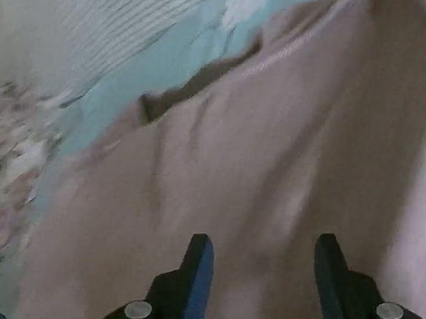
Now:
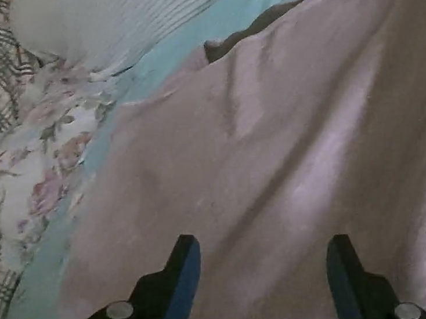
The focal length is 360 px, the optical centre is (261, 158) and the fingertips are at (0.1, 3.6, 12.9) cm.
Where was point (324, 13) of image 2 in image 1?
[263, 86]
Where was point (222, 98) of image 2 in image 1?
[150, 178]
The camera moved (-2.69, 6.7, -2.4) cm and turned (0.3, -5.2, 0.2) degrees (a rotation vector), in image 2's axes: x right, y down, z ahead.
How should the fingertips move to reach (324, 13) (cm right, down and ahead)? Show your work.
Same point in image 1: (263, 86)
Lens distortion: too large to triangulate
Estimated depth ≈ 25.6 cm
Right of the camera ≈ 4.8 cm
Down from the camera ≈ -11.1 cm
From the fingertips = (right, down, depth) - fingertips = (4.8, -11.1, 25.6) - (0.1, 3.6, 12.9) = (4.7, -14.7, 12.7) cm
Between the fingers? no
